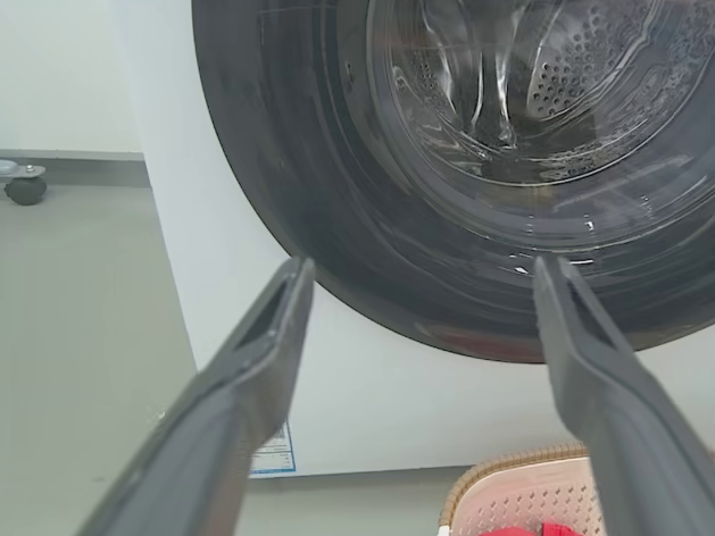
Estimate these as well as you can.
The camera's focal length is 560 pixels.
The point at <119, 0> from the point at <425, 445>, distance? Give it in centimeters. Number only. Answer: 46.8
The point at <468, 248> from the point at <365, 206>, distance? Give it in centimeters. Number only. Answer: 8.7
The point at <610, 269> from the point at <551, 41>, distance? Give it in centimeters. Number only. Answer: 17.8
